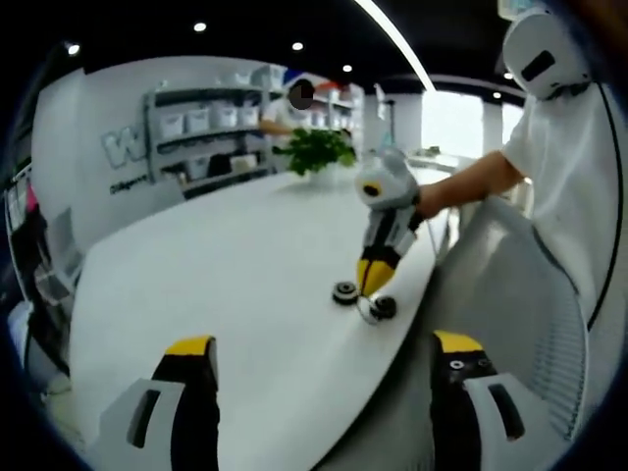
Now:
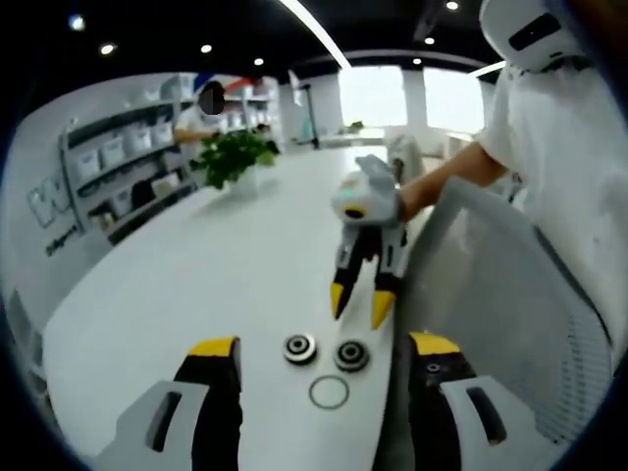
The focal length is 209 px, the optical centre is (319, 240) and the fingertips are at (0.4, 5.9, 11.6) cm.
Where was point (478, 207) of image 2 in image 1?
[501, 219]
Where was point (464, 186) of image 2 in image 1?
[495, 201]
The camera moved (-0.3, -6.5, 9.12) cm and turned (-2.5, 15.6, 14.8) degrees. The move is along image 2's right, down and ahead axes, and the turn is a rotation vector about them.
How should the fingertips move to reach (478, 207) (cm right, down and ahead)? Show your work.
In image 1: (501, 219)
Lens distortion: too large to triangulate
Estimated depth ≈ 19.4 cm
Right of the camera ≈ 18.8 cm
Down from the camera ≈ -3.9 cm
From the fingertips = (right, down, depth) − fingertips = (18.8, -3.9, 19.4) − (0.4, 5.9, 11.6) = (18.4, -9.8, 7.8) cm
Is that point where the fingertips would close? no
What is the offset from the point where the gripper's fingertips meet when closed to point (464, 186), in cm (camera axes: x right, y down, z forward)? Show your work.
In image 1: (495, 201)
Lens distortion: too large to triangulate
Estimated depth ≈ 21.8 cm
Right of the camera ≈ 18.8 cm
Down from the camera ≈ -7.0 cm
From the fingertips = (right, down, depth) − fingertips = (18.8, -7.0, 21.8) − (0.4, 5.9, 11.6) = (18.4, -12.9, 10.2) cm
Is that point where the fingertips would close? no
